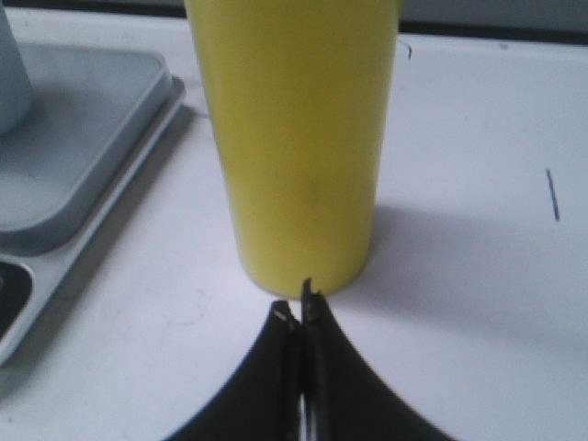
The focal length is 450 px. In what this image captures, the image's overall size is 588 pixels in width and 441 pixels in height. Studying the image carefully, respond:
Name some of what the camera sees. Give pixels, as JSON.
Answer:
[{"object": "bottle", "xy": [299, 138]}]

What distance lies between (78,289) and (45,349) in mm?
31

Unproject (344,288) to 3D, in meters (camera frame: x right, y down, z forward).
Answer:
(0.024, 0.037, 0.209)

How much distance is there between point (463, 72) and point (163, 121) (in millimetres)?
224

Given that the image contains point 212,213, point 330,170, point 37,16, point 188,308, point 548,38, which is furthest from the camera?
point 37,16

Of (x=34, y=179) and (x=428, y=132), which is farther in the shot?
(x=428, y=132)

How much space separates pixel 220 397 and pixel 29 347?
6.16 inches

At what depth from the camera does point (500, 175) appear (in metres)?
0.263

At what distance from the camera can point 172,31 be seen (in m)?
0.405

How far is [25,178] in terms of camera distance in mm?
223

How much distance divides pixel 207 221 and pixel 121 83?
113 millimetres

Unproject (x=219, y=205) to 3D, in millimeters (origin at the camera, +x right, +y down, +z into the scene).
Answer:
(-40, -3, 253)

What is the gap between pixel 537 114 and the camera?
304 millimetres

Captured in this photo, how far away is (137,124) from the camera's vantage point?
25.7 cm

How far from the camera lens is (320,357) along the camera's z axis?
8.4 centimetres

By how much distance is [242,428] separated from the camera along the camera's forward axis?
6.3cm

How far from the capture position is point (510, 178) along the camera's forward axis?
0.855 ft

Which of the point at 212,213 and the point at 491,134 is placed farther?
the point at 491,134
